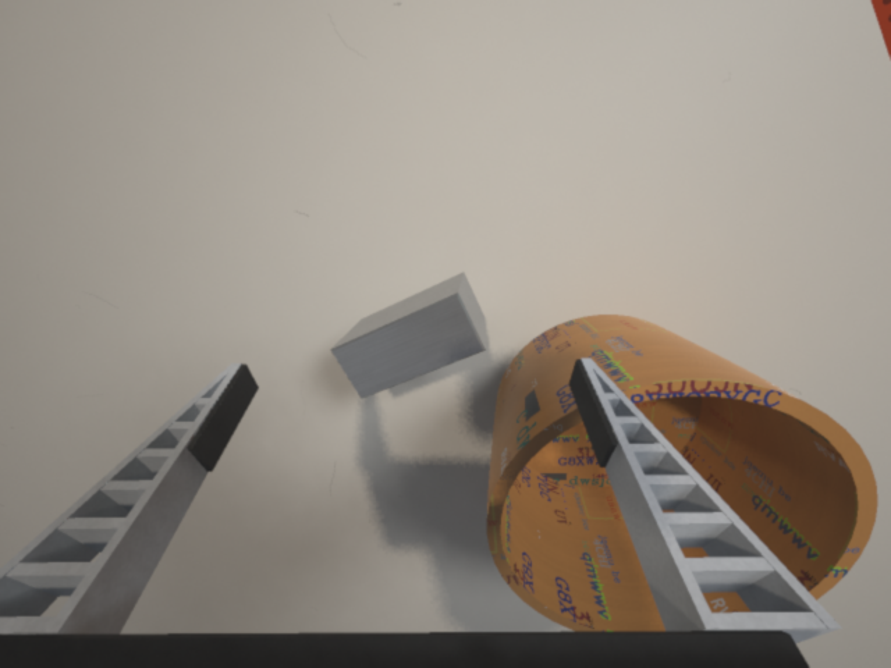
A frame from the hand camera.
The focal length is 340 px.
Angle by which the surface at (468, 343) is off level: 0 deg
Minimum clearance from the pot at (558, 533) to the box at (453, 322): 0.8 in
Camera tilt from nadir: 22 deg
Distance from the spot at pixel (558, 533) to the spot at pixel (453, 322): 4.3 in
